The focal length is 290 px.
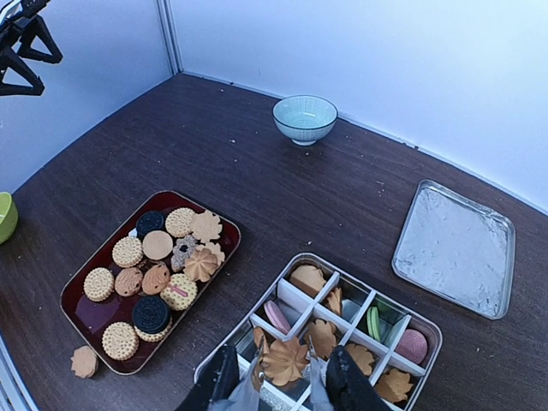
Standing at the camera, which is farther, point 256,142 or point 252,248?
point 256,142

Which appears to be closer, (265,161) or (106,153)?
(265,161)

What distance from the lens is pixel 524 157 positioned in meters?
0.39

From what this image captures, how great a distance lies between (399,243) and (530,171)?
1.095 feet

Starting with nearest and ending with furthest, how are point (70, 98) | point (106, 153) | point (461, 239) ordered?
point (461, 239)
point (106, 153)
point (70, 98)

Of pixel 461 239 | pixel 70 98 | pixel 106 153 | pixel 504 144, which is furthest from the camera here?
pixel 70 98

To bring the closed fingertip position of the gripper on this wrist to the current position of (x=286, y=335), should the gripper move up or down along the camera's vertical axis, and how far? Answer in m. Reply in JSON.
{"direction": "down", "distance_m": 0.069}

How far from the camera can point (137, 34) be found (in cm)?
62.7

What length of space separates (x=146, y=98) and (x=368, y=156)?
553 mm

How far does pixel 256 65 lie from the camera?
635 millimetres

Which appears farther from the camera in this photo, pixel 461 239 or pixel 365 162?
pixel 365 162

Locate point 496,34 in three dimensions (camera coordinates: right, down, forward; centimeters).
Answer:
(33.7, -26.0, 30.7)

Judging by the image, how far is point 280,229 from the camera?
396mm

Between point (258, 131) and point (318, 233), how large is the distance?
0.826ft

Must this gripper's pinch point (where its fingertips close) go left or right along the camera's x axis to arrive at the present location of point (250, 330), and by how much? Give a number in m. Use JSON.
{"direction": "left", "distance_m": 0.030}

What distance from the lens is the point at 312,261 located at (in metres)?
0.31

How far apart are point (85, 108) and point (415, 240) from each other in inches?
30.81

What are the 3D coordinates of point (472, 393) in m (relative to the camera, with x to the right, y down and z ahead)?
(0.225, 0.221, 0.234)

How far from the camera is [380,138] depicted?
52.6 cm

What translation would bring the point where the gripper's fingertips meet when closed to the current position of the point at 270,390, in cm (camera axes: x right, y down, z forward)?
(-0.9, 11.1, 12.9)

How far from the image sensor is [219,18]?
1.935ft

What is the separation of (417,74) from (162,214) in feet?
1.58

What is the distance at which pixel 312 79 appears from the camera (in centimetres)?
57.6

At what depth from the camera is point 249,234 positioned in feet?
1.28

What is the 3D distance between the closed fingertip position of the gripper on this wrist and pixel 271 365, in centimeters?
16.9

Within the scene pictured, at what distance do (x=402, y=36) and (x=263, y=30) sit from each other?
0.987 ft

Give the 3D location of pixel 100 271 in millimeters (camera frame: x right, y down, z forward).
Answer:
(-240, 93, 334)
